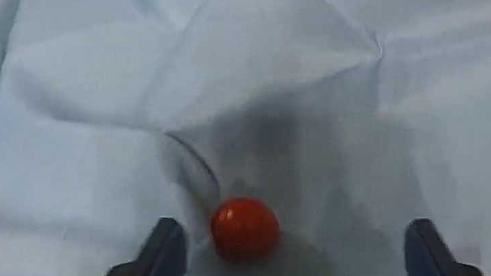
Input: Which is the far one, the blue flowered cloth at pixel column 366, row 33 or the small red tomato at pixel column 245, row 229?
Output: the blue flowered cloth
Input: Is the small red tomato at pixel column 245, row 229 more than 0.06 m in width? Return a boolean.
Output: false
